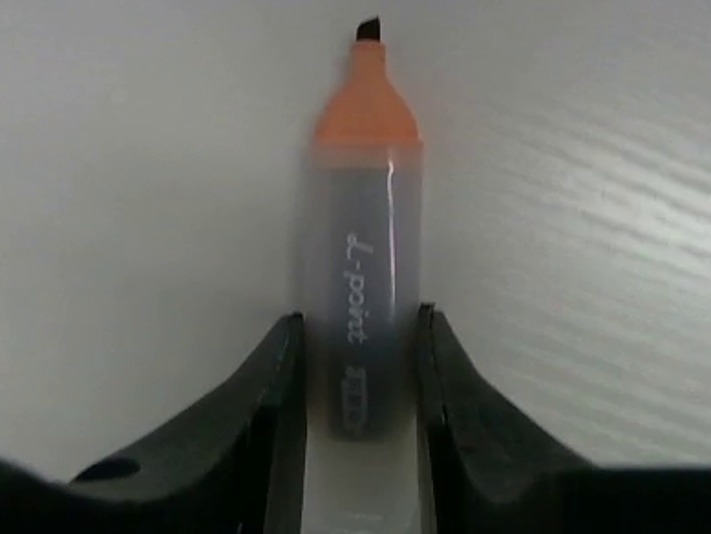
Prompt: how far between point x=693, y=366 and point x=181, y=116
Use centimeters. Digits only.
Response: 11.5

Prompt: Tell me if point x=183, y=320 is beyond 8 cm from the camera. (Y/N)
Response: Y

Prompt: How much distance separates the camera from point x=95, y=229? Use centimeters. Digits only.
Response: 15.7

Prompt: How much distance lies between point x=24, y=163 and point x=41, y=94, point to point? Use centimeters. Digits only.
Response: 1.6

